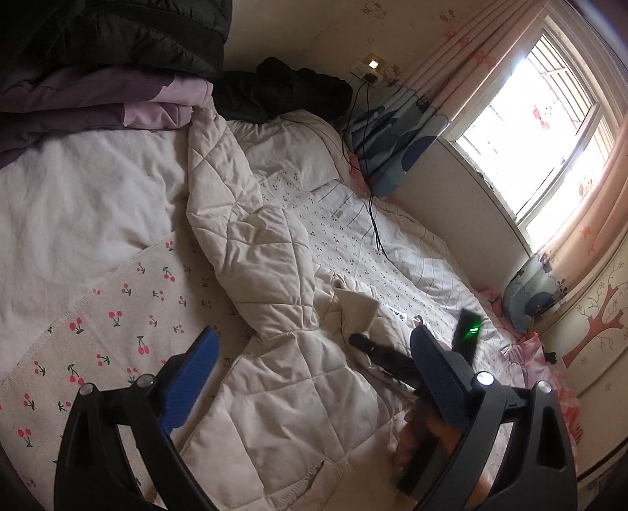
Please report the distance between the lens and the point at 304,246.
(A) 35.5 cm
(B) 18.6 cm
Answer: A
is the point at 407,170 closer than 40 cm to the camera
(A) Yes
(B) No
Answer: B
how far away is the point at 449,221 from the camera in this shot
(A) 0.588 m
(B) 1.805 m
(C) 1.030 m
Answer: C
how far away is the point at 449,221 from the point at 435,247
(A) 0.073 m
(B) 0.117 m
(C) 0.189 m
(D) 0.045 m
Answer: C
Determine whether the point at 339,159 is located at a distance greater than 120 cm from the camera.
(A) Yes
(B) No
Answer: B
